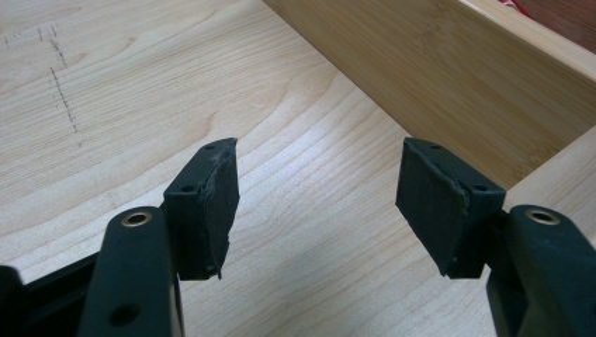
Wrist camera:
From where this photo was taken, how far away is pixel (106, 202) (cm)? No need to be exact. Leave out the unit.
15
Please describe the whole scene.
An open dark gripper reaches in from the bottom of the view over a pale surface with a wood grain. A low wooden wall, like the side of a box or tray, runs across the upper right. There are a few dark marks on the surface at the upper left, and a bit of red shows in the top right corner.
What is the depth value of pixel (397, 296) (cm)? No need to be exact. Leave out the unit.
13
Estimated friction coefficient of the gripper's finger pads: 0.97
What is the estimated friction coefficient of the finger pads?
0.97
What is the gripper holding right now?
Nothing, it is open and empty.
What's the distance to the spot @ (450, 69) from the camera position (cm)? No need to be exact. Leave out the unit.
13
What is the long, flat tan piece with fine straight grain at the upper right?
A wooden wall, like a box side
